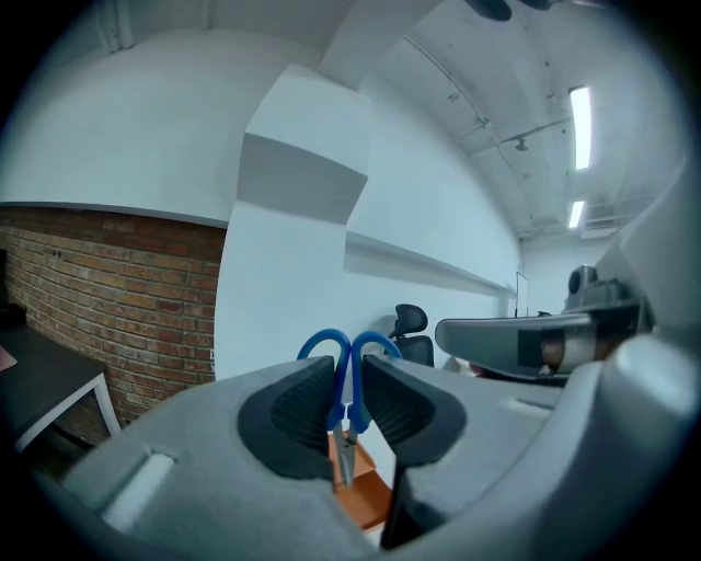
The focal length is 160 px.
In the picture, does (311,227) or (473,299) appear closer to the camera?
(311,227)

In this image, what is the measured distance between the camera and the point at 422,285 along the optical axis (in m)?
1.134

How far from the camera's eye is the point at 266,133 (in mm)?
346

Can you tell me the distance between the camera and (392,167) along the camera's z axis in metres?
0.844

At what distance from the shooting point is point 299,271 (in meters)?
0.552

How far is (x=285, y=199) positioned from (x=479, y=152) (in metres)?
2.534

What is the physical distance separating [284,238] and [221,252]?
30.9 cm

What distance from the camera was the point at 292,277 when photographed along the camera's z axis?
0.541 m

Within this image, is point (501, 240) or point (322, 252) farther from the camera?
point (501, 240)

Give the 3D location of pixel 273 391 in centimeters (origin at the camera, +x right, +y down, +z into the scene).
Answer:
(-3.4, 5.0, 6.0)

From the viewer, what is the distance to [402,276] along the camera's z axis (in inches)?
40.76

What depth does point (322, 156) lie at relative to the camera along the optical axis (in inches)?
17.02

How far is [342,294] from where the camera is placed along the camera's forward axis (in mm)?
830

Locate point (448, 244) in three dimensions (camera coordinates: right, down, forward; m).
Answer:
(0.706, -0.240, 1.081)

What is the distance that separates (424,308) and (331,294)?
2.739ft

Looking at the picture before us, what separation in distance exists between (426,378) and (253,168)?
602 mm

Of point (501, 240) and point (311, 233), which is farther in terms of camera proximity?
point (501, 240)

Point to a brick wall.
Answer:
(99,296)
